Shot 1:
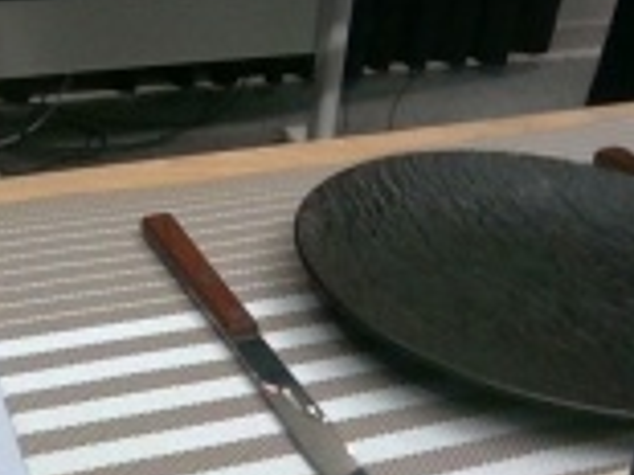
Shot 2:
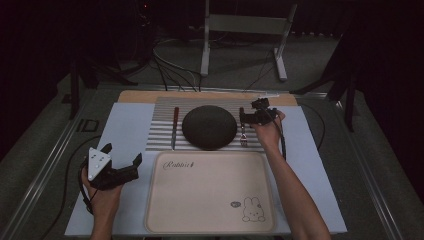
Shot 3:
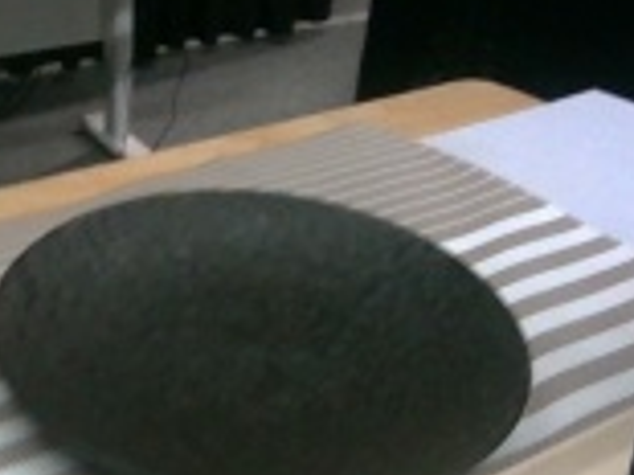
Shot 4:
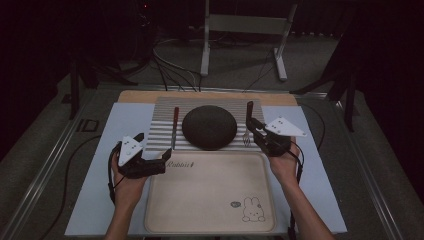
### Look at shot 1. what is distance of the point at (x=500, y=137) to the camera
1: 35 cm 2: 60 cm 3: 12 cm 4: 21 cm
2: 60 cm

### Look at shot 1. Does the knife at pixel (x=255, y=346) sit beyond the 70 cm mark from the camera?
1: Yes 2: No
2: No

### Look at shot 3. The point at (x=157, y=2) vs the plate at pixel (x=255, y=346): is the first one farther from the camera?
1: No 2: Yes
2: Yes

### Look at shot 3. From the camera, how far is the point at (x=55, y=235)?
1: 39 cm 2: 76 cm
1: 39 cm

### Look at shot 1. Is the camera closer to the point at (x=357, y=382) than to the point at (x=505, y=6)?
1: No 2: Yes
2: Yes

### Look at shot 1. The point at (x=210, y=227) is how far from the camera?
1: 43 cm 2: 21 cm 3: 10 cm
1: 43 cm

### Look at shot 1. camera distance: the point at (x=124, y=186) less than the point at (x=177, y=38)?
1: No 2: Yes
2: Yes

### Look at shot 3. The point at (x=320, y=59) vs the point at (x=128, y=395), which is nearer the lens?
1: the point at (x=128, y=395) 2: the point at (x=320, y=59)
1: the point at (x=128, y=395)

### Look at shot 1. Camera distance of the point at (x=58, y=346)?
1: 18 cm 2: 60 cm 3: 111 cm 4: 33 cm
4: 33 cm

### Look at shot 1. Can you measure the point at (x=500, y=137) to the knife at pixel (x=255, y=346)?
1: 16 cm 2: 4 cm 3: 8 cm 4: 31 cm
4: 31 cm

